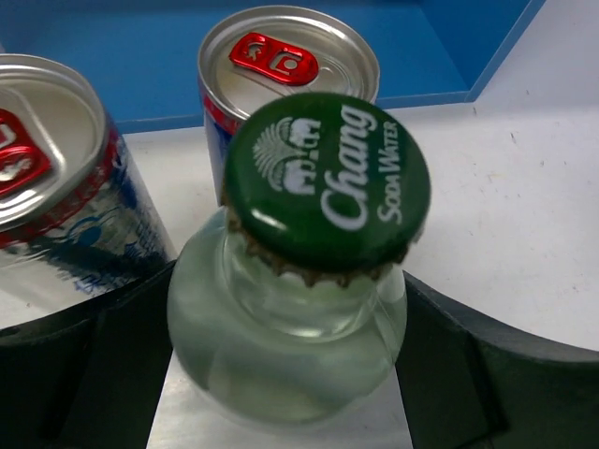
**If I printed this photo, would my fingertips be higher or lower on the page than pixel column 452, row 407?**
higher

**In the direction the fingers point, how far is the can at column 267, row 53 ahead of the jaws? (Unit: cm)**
2

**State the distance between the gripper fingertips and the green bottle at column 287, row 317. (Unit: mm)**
69

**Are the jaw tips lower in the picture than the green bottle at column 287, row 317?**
no

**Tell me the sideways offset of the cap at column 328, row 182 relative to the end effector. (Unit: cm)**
1 to the right

